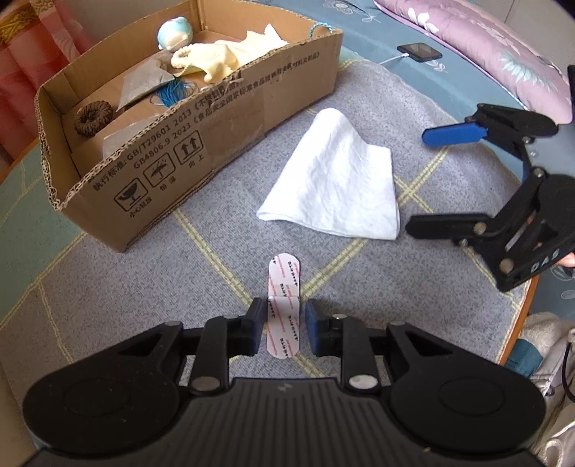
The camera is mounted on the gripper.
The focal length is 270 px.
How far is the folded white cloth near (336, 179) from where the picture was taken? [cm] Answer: 18.9cm
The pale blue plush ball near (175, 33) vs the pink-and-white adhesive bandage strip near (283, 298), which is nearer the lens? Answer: The pink-and-white adhesive bandage strip
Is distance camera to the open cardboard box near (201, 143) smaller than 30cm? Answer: Yes
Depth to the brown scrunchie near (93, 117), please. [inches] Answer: 8.1in
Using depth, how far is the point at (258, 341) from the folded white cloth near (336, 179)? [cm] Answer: 12.8cm
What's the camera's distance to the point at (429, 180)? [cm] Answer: 21.4cm
